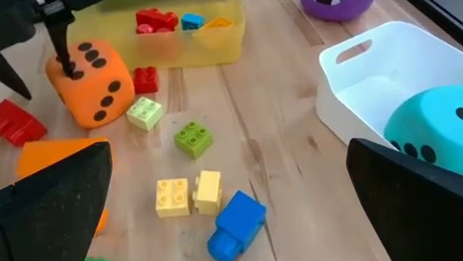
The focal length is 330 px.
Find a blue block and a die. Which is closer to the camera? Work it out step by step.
Blue block: pixel (233, 220), depth ≈ 29.1 cm
Die: pixel (93, 84), depth ≈ 37.2 cm
Comparison: 29.1 < 37.2
Answer: blue block
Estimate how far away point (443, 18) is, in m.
0.51
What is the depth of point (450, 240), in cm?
6.9
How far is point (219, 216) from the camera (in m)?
0.29
